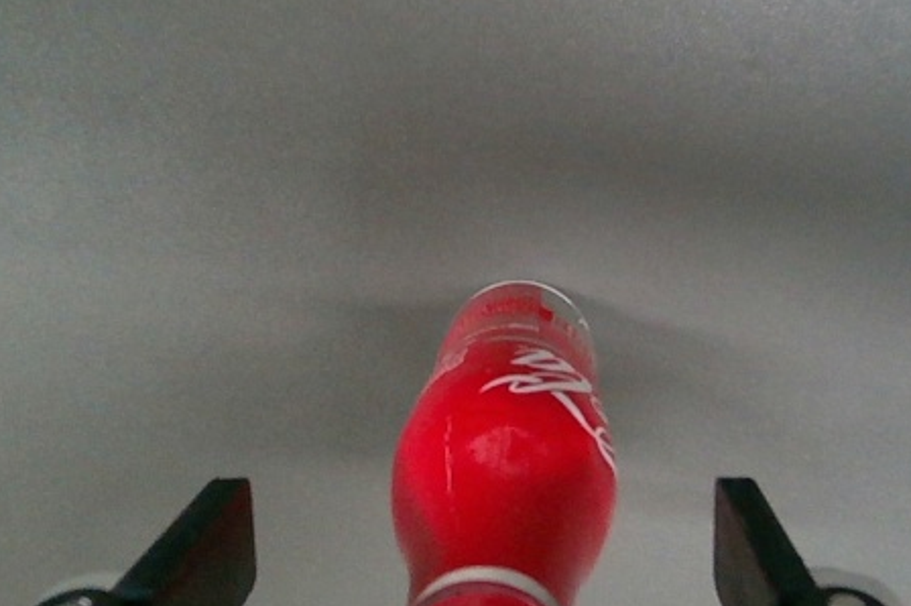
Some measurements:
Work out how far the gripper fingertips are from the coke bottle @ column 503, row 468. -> approx. 17 millimetres
